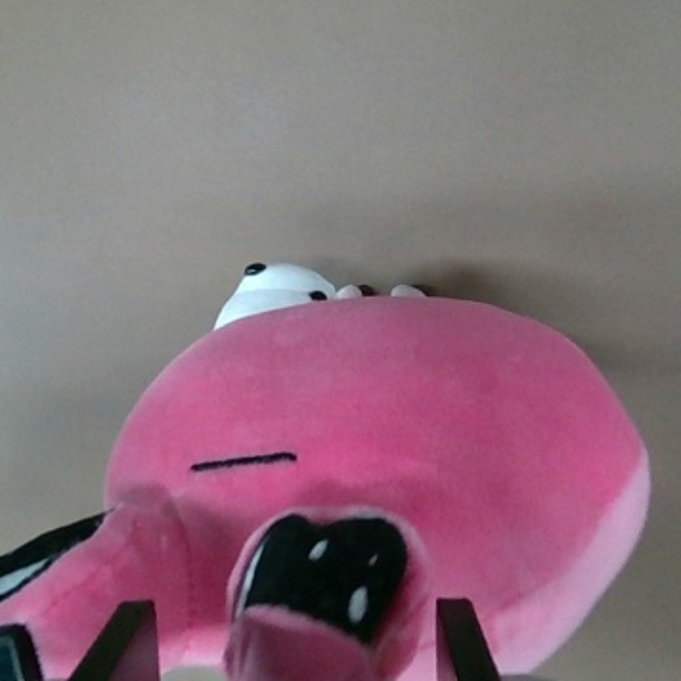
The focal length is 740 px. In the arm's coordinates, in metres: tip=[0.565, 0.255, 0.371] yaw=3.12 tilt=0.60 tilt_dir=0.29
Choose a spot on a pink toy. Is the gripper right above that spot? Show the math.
Pink toy: pixel (341, 463)
Going straight down, the gripper lands at: (301, 624)
Offset right in the image ≈ -0.015 m (measured parallel to the ground, though from here the point appears right of the landing spot)
Offset up in the image ≈ 0.021 m
Image right, in the arm's axes = (cos(yaw), sin(yaw)) = (cos(3.12), sin(3.12)) = (-1.000, 0.022)
Image up, in the arm's axes = (-sin(yaw), cos(yaw)) = (-0.022, -1.000)
Move = offset right · image right + offset up · image up = -0.015 · (-1.000, 0.022) + 0.021 · (-0.022, -1.000) = (0.015, -0.021) m
Goal = tip + move = (0.565, 0.255) + (0.015, -0.021) = (0.580, 0.234) m
Length of the move = √(0.015² + (-0.021)²) = 0.026 m
Lined up (within 0.02 m)? 0.026 ≥ 0.02, so no
